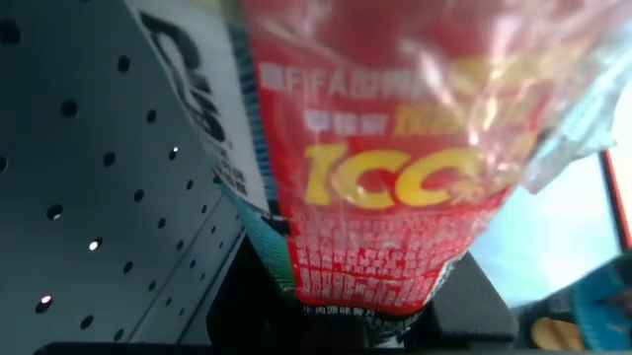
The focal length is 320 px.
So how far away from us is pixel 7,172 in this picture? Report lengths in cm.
about 8.8 centimeters

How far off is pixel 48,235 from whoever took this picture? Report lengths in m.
about 0.105 meters

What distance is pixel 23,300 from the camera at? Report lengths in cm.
about 10.3 centimeters

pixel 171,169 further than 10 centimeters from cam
yes

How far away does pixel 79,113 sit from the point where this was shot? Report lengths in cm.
about 10.2 centimeters

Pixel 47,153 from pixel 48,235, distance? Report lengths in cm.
about 2.8 centimeters

